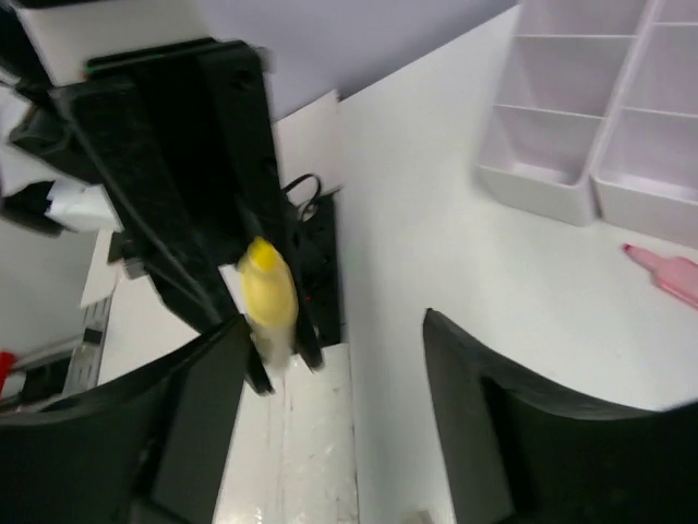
Q1. How far do the arm's fingertips sit from the small yellow cap?
a. 6.7 cm
b. 2.2 cm
c. 3.8 cm
A1. c. 3.8 cm

Q2. How far do the arm's fingertips sit from the pink marker?
a. 29.1 cm
b. 10.0 cm
c. 20.4 cm
d. 14.3 cm
A2. a. 29.1 cm

